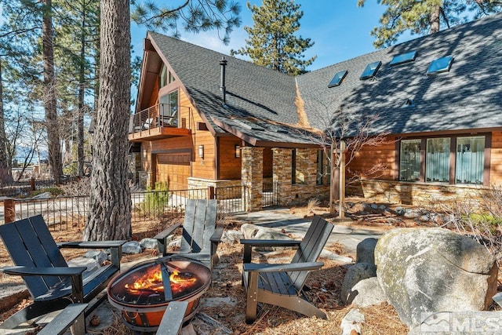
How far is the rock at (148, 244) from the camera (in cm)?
496.5
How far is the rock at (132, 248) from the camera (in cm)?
478.9
